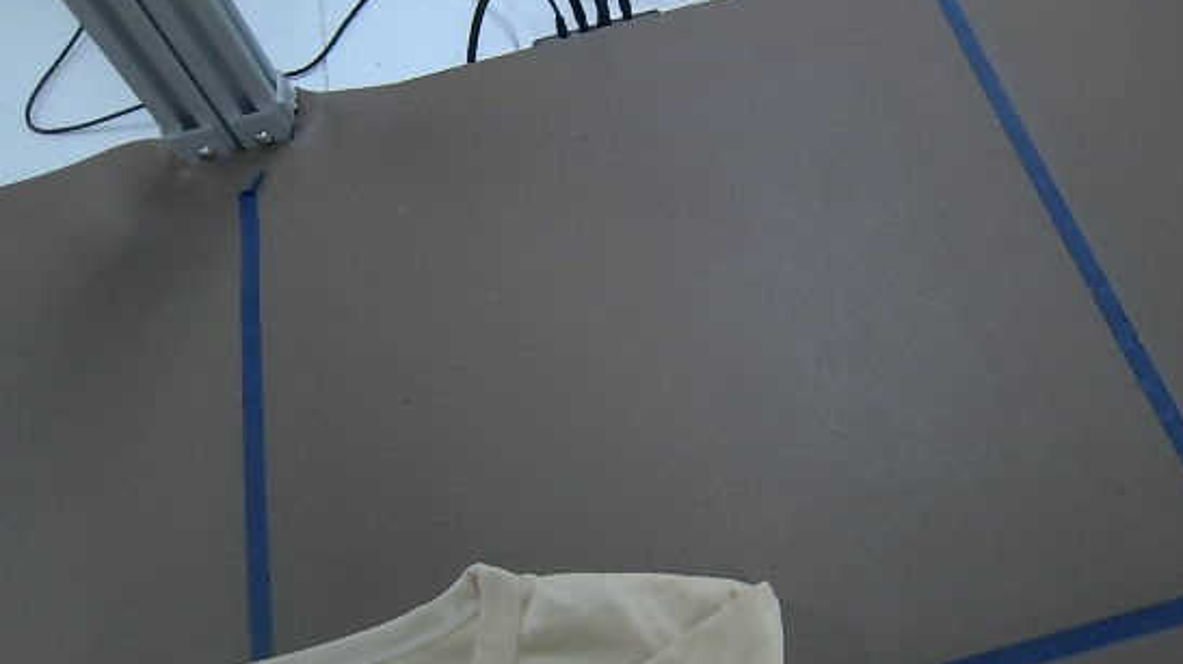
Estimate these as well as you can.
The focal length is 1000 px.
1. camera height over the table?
39.5 centimetres
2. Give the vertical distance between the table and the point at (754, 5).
0.0 centimetres
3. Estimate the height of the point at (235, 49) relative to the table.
6.8 centimetres
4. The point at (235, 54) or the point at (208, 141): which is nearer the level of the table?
the point at (208, 141)
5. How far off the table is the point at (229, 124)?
2.6 centimetres
